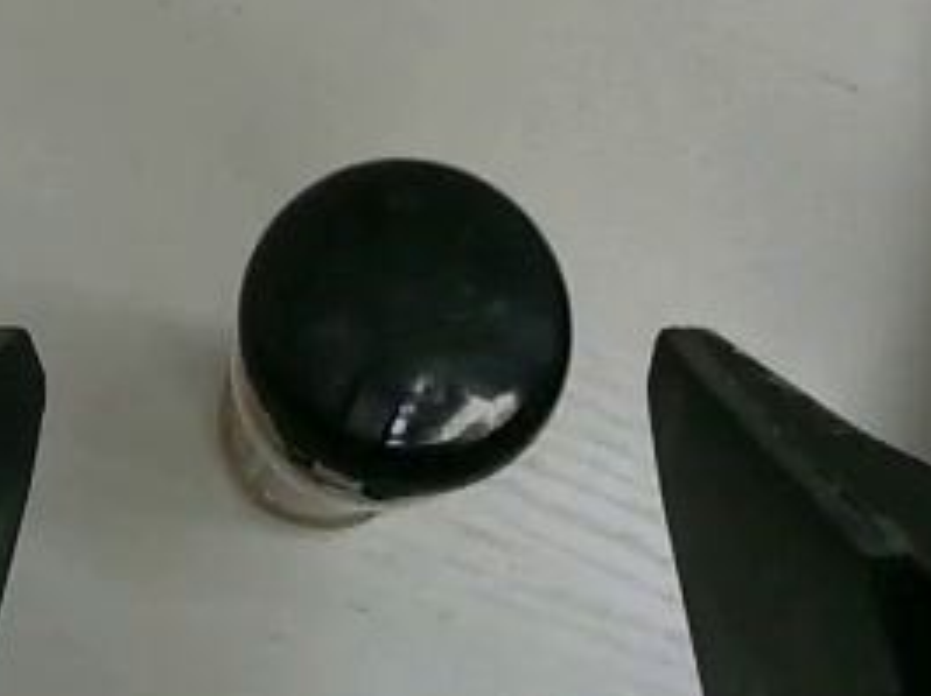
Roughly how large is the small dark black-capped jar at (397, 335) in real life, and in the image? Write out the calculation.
Actual span ~ 4.1 cm
Opposite edges: (397, 162), (397, 501)
Span in pixels = 501 - 162 = 339 px
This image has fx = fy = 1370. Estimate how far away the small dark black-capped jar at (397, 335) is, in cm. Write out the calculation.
Depth = focal length * actual span / span in pixels = 1370 * 4.1 / 339 = 16.6 cm
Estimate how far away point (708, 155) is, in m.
0.290
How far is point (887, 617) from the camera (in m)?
0.079
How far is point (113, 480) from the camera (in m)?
0.253
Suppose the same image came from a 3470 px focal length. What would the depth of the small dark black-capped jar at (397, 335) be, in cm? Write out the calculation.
Depth = focal length * actual span / span in pixels = 3470 * 4.1 / 339 = 42.0 cm
